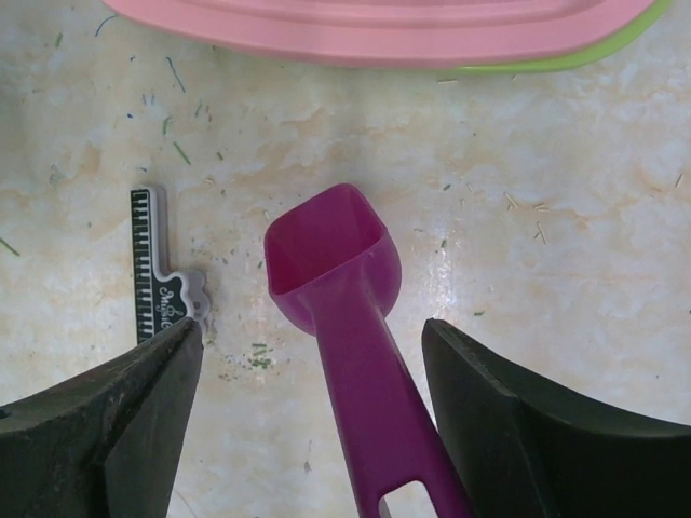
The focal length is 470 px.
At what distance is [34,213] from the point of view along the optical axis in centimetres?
29.2

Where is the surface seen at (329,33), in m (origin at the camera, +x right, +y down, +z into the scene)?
(-0.007, -0.094, 0.194)

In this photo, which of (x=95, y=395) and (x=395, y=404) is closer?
(x=95, y=395)

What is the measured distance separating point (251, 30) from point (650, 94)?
0.24m

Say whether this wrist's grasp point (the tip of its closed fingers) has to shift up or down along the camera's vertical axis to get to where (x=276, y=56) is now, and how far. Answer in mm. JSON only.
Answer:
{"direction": "up", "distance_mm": 112}

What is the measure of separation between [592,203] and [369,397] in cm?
22.7

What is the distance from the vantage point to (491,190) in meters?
0.29

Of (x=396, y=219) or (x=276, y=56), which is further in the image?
(x=396, y=219)

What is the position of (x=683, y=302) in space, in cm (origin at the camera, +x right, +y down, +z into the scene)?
(20.6, 2.7, 29.0)

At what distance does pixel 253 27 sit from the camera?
0.645 ft

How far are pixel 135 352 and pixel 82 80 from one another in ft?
0.83

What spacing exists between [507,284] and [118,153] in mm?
257

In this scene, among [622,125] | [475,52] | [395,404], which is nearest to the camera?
[395,404]

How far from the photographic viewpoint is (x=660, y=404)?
0.29 meters

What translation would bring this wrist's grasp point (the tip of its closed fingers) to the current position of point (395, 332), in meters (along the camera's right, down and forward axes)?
(0.041, 0.025, 0.144)

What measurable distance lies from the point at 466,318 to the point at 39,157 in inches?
11.43

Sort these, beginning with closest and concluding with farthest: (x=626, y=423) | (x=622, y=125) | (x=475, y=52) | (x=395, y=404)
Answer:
(x=626, y=423), (x=395, y=404), (x=475, y=52), (x=622, y=125)

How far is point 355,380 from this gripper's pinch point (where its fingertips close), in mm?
25

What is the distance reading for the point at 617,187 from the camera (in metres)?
0.29

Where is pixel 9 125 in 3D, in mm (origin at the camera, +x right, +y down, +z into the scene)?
(-217, -86, 290)

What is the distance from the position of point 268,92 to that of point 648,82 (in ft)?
0.75

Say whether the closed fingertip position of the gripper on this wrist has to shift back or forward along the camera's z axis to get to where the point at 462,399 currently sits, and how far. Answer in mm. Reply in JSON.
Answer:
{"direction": "back", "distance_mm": 38}

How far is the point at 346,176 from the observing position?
28.9 centimetres

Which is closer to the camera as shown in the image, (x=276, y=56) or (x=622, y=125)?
(x=276, y=56)

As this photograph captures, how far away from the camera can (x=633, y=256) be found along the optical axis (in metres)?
0.29

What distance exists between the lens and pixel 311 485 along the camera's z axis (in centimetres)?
30.0

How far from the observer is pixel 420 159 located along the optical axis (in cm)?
28.7
